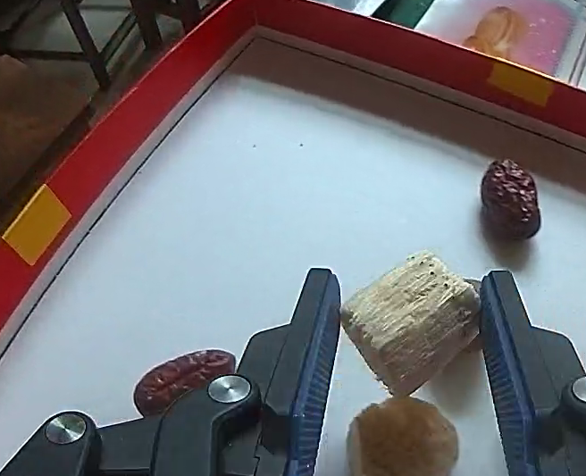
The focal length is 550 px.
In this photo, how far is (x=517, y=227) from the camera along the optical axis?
170mm

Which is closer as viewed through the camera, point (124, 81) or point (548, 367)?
point (548, 367)

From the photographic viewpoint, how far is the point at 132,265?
0.19m

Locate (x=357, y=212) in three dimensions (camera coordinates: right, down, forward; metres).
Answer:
(0.022, -0.009, 0.190)

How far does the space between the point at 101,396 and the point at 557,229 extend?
0.17 meters

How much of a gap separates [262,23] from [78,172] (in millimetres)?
109

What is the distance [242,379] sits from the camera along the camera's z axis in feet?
0.29

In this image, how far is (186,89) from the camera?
21.9 cm

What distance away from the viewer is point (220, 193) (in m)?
0.20

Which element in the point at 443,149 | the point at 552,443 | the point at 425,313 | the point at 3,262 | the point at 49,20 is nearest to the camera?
the point at 552,443

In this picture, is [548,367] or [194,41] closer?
[548,367]

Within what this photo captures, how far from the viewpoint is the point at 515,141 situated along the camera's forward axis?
19.9cm

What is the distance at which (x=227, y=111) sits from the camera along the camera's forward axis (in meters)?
0.22

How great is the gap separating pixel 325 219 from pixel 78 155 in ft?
0.30

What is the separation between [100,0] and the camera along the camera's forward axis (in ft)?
5.05

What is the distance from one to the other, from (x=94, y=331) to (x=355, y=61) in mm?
150

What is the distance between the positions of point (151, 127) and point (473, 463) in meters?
0.17

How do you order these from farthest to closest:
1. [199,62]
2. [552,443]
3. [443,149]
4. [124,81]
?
[124,81], [199,62], [443,149], [552,443]

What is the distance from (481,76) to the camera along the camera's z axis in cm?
19.5

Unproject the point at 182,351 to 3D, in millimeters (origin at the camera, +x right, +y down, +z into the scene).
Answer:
(-36, 37, 173)

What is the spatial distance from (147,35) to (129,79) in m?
0.13

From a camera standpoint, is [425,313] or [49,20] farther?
[49,20]

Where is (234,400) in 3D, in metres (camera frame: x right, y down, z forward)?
(-0.010, 0.026, 0.084)
